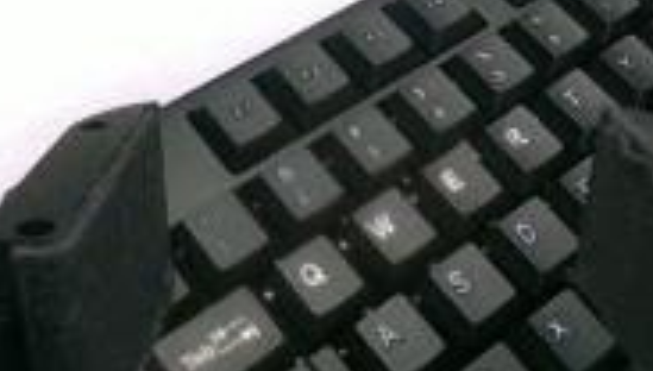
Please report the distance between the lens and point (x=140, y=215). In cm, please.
approx. 10.1 centimeters
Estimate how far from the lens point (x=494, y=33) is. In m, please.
approx. 0.187 meters
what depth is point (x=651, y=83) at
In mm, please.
approx. 182 millimeters
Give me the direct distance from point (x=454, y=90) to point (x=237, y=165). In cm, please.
approx. 5.2 centimeters
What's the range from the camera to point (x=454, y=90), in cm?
approx. 17.7 centimeters
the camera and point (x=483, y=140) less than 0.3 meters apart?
yep
